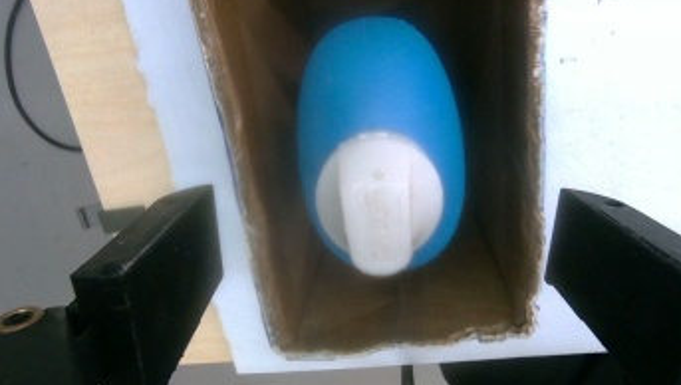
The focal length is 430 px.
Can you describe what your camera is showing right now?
I'm looking down into an open cardboard box that holds a blue bottle with a white top. The box sits on a white sheet over a pale wooden surface, with a grey area visible at the left. Black gripper fingers show at both sides of the view.

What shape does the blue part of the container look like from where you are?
It looks like a smooth, rounded oval.

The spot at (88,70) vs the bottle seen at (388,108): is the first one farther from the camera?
Yes.

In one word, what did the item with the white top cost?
Unknown

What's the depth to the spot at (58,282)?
About 46.1 inches.

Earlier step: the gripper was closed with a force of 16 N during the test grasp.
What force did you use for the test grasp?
16 N

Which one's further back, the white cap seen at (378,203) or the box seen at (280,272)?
The box.

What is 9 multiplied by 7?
Nine multiplied by seven is 63.

